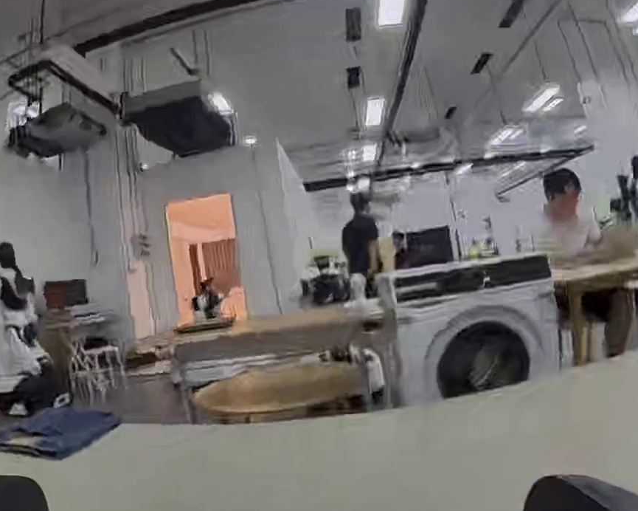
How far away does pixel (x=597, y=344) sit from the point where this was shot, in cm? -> About 235.9 centimetres from the camera.
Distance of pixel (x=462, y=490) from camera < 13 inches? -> No.
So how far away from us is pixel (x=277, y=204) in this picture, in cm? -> The depth is 645.0 centimetres.
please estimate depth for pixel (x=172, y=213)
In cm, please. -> 655.9 centimetres from the camera.
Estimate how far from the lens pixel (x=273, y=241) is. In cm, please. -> The camera is 641.5 centimetres from pixel (x=273, y=241).
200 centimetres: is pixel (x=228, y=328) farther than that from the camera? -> No.
